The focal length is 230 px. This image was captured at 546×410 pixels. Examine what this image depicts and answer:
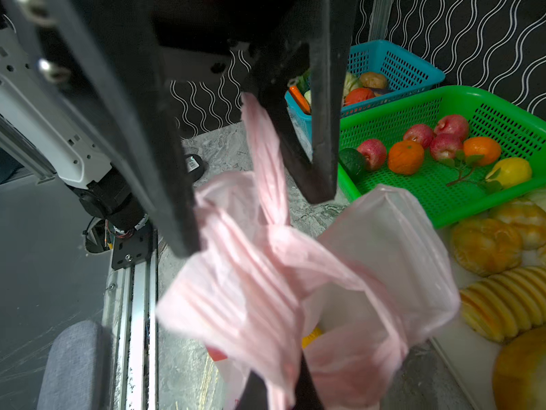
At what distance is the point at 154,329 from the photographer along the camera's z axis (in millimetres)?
374

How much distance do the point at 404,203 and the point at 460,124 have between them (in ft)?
1.678

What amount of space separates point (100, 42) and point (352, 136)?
49.3 cm

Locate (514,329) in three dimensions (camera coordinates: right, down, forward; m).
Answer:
(0.299, 0.144, 0.280)

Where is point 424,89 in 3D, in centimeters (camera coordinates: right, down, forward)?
(34.0, -24.3, 49.8)

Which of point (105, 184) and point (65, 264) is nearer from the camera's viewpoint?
point (105, 184)

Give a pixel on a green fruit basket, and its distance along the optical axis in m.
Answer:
(459, 103), 0.483 m

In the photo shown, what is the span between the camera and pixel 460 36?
1.624 ft

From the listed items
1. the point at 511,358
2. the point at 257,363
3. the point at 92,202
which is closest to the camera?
the point at 257,363

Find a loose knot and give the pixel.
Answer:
(278, 230)

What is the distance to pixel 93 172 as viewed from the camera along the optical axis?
360 mm

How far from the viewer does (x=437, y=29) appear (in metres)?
0.537

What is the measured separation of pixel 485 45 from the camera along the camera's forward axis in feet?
1.498

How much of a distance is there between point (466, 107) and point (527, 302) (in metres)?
0.379

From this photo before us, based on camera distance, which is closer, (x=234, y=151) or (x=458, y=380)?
(x=458, y=380)

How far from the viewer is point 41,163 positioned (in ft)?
2.019

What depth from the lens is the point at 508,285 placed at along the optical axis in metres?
0.303

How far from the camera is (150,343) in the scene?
0.364 m

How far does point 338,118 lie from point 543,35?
1.899 ft
